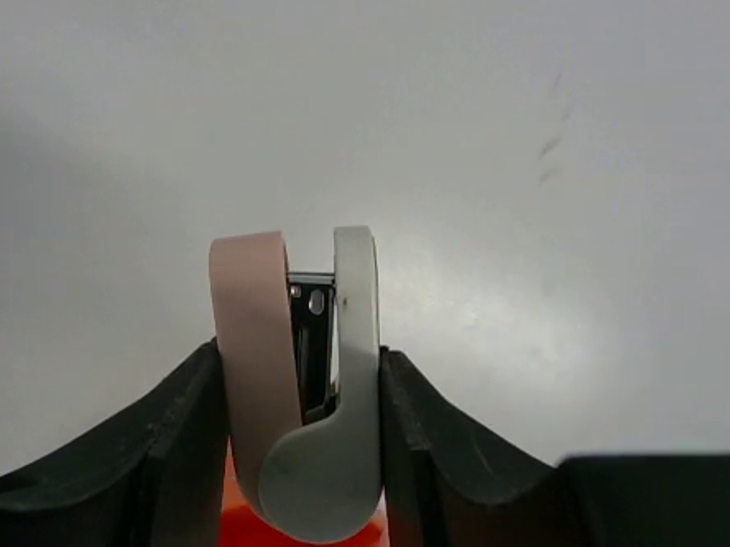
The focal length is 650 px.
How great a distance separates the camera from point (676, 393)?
1.430ft

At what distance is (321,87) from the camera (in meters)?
0.37

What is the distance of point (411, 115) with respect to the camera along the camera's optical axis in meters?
0.39

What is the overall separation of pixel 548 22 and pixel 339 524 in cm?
35.8

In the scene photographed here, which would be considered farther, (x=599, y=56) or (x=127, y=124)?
(x=599, y=56)

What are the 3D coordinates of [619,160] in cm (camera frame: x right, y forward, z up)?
(16.1, 41.5, 7.2)

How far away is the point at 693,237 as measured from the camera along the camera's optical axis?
43.0 centimetres

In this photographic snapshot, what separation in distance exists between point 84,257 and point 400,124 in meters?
0.20

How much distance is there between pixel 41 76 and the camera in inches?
13.41

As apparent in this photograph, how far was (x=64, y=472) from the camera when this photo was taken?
0.07 m

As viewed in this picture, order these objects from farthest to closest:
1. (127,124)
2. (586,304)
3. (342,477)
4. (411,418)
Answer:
(586,304), (127,124), (342,477), (411,418)

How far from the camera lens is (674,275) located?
1.409 feet

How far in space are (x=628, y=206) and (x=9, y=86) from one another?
1.227ft

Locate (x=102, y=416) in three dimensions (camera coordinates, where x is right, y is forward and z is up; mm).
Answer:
(-149, 357, -81)

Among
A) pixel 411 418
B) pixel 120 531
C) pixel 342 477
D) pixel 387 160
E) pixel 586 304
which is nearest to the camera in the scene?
pixel 120 531

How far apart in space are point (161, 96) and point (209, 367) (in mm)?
271

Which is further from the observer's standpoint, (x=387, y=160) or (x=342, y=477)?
(x=387, y=160)

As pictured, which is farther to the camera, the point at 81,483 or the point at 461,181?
the point at 461,181

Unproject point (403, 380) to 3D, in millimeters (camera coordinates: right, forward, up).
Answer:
(7, 117, -19)

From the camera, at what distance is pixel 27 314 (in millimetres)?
346

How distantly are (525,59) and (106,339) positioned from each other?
0.980 ft

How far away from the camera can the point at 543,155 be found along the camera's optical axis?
0.40 metres

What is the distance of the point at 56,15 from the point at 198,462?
0.32m
